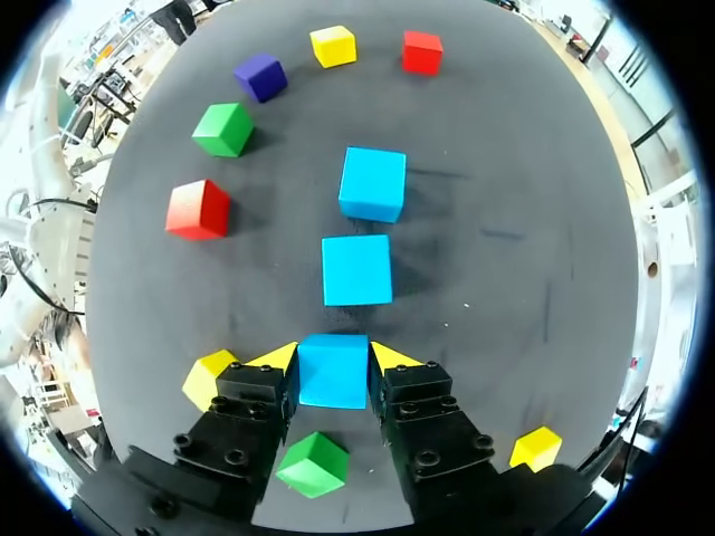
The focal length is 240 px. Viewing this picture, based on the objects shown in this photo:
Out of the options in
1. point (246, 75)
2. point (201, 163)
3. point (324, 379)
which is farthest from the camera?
point (201, 163)

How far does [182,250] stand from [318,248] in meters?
0.104

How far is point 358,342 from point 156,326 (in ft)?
0.528

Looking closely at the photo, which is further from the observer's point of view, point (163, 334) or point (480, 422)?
point (163, 334)

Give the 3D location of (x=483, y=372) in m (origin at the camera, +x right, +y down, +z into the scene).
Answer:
(0.088, 0.070, 0.116)

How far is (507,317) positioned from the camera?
11.8 cm

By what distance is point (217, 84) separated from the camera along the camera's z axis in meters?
0.168

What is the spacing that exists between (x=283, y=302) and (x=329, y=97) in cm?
15.2

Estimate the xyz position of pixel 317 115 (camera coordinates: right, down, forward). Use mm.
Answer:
(-18, -105, 148)

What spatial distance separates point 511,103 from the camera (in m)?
0.136

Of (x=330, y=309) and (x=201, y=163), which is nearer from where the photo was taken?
(x=330, y=309)

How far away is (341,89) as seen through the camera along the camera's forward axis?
150mm

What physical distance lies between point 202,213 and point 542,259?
0.219 meters

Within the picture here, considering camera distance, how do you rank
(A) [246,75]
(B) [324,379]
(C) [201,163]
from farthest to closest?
1. (C) [201,163]
2. (A) [246,75]
3. (B) [324,379]

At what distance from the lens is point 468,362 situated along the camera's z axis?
11.8 centimetres

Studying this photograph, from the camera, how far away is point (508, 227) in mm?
125

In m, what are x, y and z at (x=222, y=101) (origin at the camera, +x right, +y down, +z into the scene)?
(-0.111, -0.148, 0.162)

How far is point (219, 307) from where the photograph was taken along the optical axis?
0.137m

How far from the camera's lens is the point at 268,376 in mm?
67

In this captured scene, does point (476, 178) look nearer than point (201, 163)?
Yes

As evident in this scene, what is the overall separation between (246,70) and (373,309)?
0.647 feet

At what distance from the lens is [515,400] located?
109 millimetres

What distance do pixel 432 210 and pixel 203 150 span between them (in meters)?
0.181
